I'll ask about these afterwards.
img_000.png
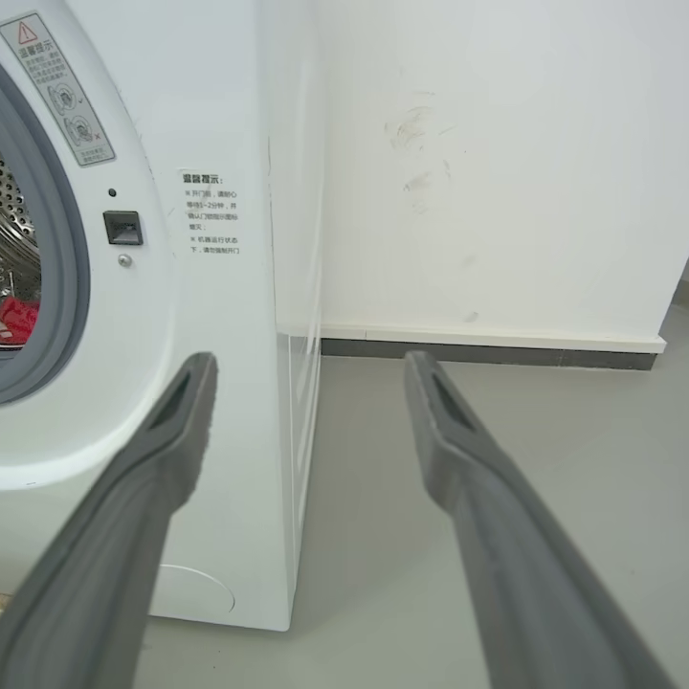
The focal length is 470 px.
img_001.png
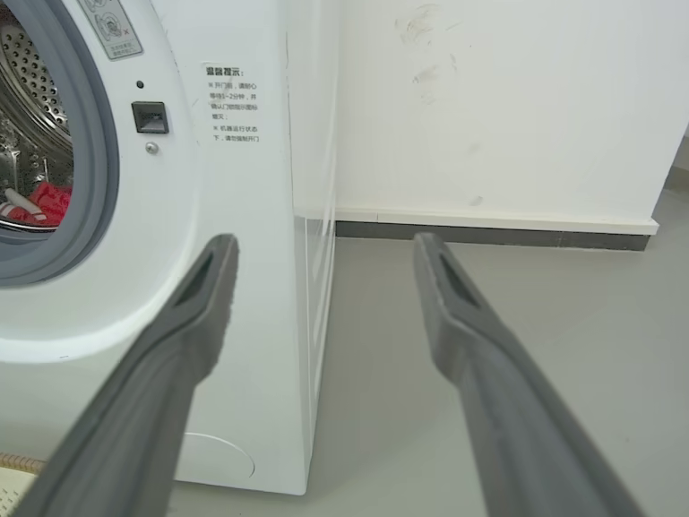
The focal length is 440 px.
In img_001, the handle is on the right.
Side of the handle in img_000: right.
